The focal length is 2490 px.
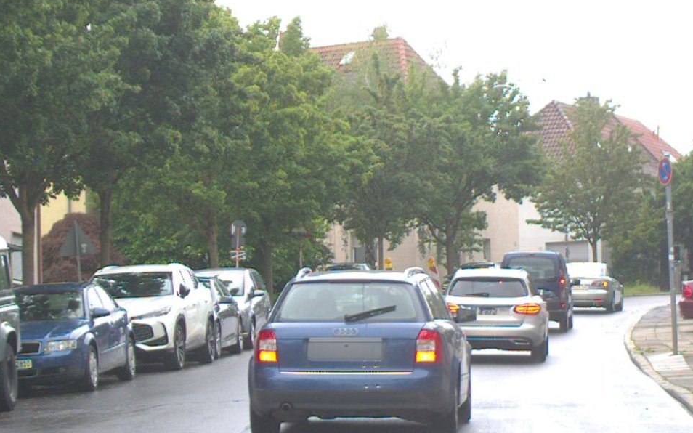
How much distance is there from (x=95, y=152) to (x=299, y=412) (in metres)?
23.4

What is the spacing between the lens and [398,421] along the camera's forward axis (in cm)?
2013

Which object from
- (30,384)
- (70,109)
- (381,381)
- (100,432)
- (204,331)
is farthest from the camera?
(204,331)

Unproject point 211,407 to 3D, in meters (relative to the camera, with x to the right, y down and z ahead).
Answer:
(-1.41, 1.99, 26.01)

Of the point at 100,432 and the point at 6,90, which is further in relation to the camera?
the point at 6,90

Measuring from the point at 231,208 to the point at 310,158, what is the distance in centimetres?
258

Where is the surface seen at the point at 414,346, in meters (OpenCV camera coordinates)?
(0.53, 1.01, 19.46)

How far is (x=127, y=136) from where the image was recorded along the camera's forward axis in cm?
4141

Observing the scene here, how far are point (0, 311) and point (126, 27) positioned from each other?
11.0 metres

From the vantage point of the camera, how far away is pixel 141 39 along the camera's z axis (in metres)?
37.4

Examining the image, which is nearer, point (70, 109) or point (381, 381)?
point (381, 381)

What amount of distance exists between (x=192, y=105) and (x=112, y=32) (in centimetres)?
195

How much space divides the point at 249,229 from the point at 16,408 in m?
40.0

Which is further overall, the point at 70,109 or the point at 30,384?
the point at 70,109

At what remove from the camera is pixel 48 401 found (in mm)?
29915

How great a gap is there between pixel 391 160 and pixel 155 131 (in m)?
29.8

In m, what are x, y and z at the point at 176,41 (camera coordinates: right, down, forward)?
(-2.80, -2.86, 40.96)

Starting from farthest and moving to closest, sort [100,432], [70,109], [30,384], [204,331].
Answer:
[204,331] → [70,109] → [30,384] → [100,432]

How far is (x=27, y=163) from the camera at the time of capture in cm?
4285

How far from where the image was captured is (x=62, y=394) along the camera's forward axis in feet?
104

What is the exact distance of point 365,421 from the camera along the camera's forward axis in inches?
787

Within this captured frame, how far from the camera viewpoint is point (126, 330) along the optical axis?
33.2 metres

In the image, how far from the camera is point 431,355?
764 inches
